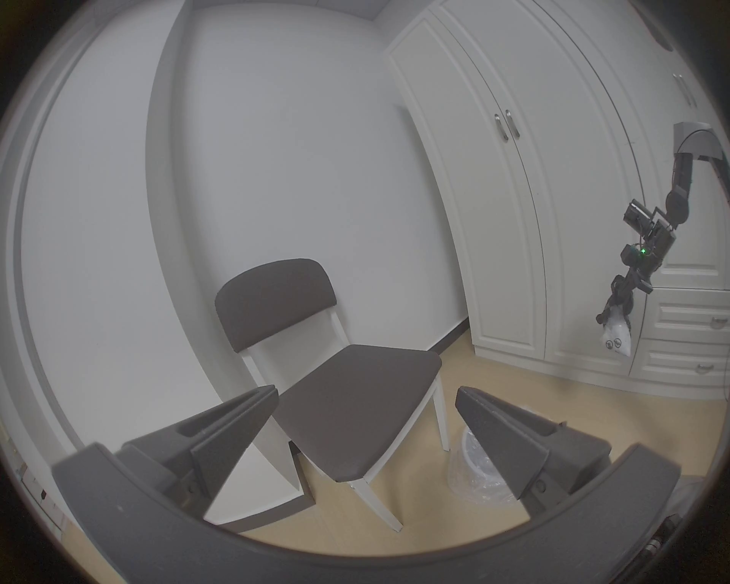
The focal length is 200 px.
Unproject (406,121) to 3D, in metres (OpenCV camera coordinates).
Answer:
(0.263, -1.101, 1.006)

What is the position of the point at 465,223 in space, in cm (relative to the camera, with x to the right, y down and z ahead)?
(45.3, -31.1, 80.1)

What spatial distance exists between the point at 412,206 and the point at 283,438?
131.8cm

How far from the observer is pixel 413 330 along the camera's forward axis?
1072 millimetres

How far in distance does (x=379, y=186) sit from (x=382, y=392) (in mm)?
914

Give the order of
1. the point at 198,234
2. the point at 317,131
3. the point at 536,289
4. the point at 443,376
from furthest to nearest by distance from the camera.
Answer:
1. the point at 443,376
2. the point at 317,131
3. the point at 536,289
4. the point at 198,234

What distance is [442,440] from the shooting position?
56.4 cm

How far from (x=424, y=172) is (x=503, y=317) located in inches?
37.49

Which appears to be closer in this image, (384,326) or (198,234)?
(198,234)

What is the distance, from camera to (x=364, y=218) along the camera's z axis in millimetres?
886

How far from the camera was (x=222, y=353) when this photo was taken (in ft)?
1.752

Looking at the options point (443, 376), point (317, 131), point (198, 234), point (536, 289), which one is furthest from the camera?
point (443, 376)

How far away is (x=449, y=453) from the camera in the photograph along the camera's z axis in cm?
55.1

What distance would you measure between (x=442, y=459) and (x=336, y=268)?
0.853m

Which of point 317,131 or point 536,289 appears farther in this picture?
point 317,131

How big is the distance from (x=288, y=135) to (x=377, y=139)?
0.484m

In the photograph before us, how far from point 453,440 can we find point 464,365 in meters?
0.488

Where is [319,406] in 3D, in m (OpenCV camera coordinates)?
(-0.110, 0.276, 0.428)

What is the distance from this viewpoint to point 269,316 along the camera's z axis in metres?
0.537

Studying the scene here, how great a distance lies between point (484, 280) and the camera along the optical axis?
0.830m

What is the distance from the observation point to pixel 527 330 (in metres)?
0.713

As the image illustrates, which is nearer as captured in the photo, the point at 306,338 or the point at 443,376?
the point at 306,338

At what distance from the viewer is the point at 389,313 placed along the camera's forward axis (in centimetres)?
98.1
